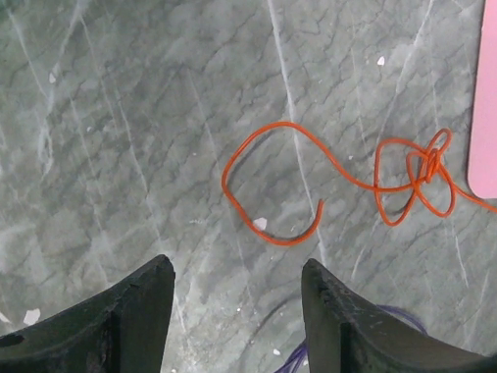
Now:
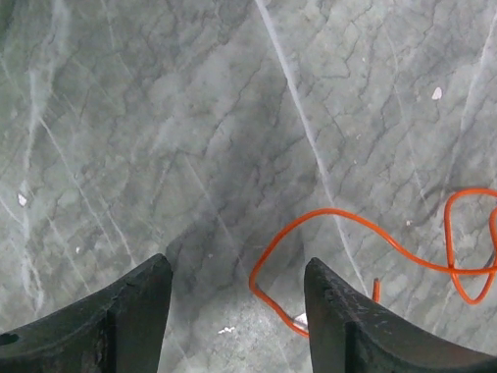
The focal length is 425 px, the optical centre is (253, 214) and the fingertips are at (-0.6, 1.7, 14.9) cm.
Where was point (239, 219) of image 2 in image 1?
[221, 128]
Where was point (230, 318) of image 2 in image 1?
[202, 211]
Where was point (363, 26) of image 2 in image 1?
out of view
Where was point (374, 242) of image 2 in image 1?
[323, 168]
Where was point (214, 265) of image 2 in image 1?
[195, 163]
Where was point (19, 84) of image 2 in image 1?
out of view
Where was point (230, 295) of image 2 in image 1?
[205, 191]
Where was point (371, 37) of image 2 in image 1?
[338, 9]
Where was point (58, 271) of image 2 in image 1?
[69, 144]
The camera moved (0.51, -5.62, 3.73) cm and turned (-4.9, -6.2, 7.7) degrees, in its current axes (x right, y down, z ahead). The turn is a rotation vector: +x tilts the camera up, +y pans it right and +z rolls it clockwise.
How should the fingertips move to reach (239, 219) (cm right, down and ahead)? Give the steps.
Same point in image 1: (221, 128)
Lens distortion: small
With the camera's turn undone = (221, 128) rotated by (4.9, 6.2, -7.7) degrees = (253, 92)
Shift in y = 92 - 219 = -127 px
Pixels from centre = 92 - 214 = -122 px
Depth = (focal length × move down - pixels from centre × move ahead) / shift = (425 × (-5.62) - (-122) × 3.73) / (-127) = (-2388.5 - (-455.06)) / (-127) = -1933.44 / (-127) = 15.2 cm
Right of the camera = (x - centre x) × depth / focal length = (239 - 253) × 15.2 / 425 = -0.5 cm
Down from the camera = (y - centre y) × depth / focal length = (219 - 214) × 15.2 / 425 = 0.2 cm
Offset = (right, down, depth) - fingertips = (-0.5, 0.2, 15.2) - (-0.6, 1.7, 14.9) = (0.1, -1.5, 0.3) cm
Is that point where the fingertips would close? maybe
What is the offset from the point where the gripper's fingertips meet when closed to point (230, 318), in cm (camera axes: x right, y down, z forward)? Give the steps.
Same point in image 1: (202, 211)
Lens distortion: small
With the camera's turn undone = (202, 211) rotated by (4.9, 6.2, -7.7) degrees = (246, 179)
Shift in y = 179 - 318 = -139 px
Pixels from centre = 179 - 214 = -35 px
Depth = (focal length × move down - pixels from centre × move ahead) / shift = (425 × (-5.62) - (-35) × 3.73) / (-139) = (-2388.5 - (-130.55)) / (-139) = -2257.95 / (-139) = 16.2 cm
Right of the camera = (x - centre x) × depth / focal length = (230 - 253) × 16.2 / 425 = -0.9 cm
Down from the camera = (y - centre y) × depth / focal length = (318 - 214) × 16.2 / 425 = 4.0 cm
Offset = (right, down, depth) - fingertips = (-0.9, 4.0, 16.2) - (-0.6, 1.7, 14.9) = (-0.3, 2.3, 1.3) cm
Is that point where the fingertips would close? no
